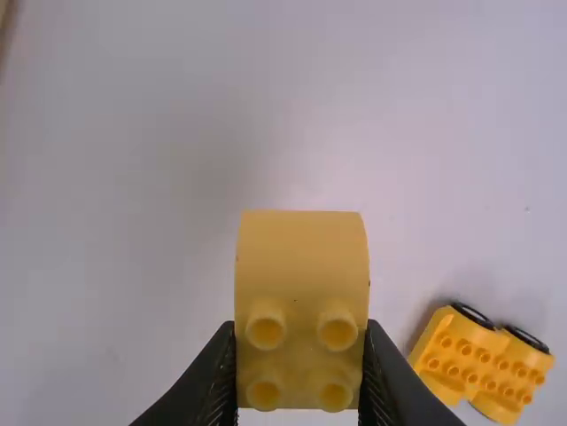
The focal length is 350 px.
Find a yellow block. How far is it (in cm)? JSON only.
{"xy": [302, 279], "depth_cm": 8.5}
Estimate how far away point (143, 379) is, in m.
0.215
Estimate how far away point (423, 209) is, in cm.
21.6
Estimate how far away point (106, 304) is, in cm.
20.1
